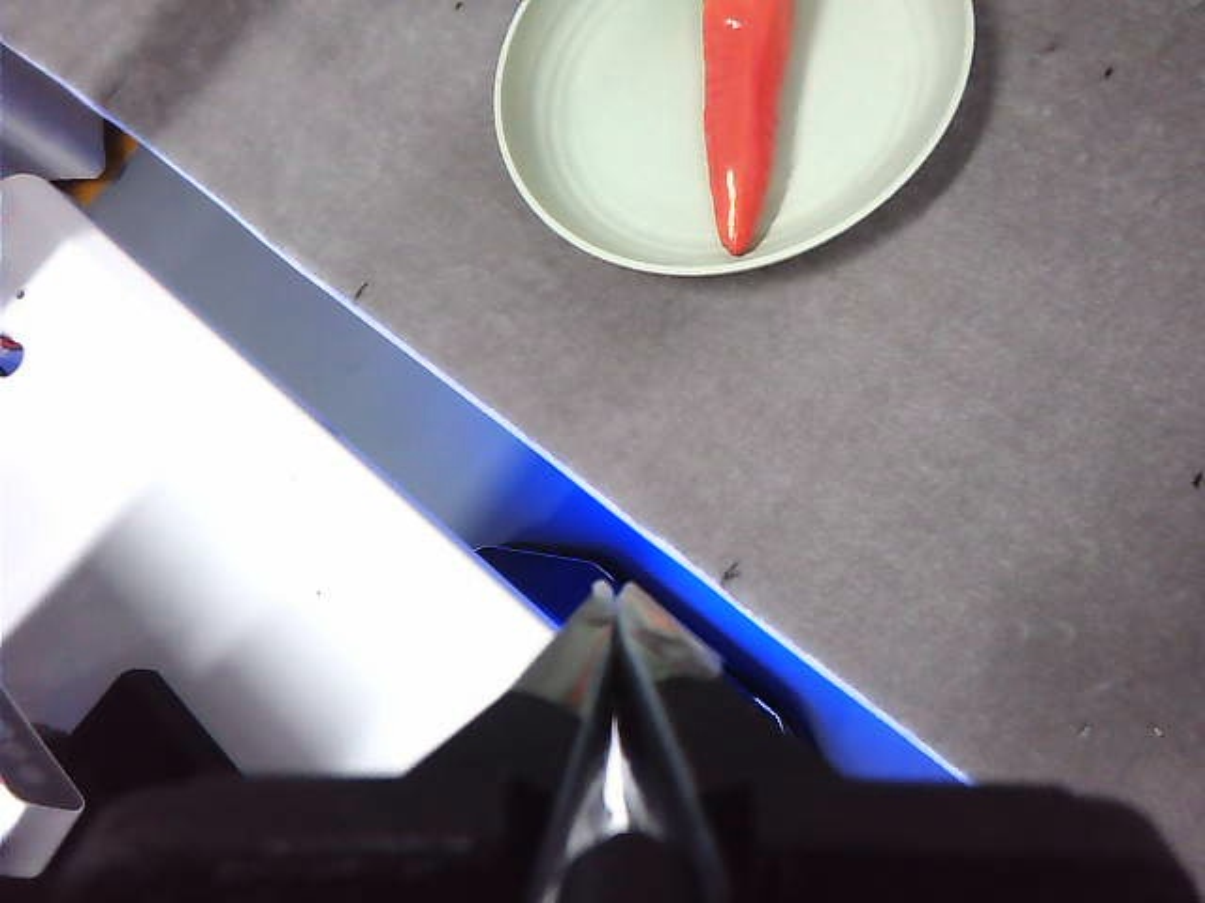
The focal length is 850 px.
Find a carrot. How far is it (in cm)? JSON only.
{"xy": [748, 104], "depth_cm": 33.8}
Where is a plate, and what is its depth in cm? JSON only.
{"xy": [622, 132], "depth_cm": 38.6}
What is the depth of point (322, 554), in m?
0.365
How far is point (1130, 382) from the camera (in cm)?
30.4
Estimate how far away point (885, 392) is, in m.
0.326
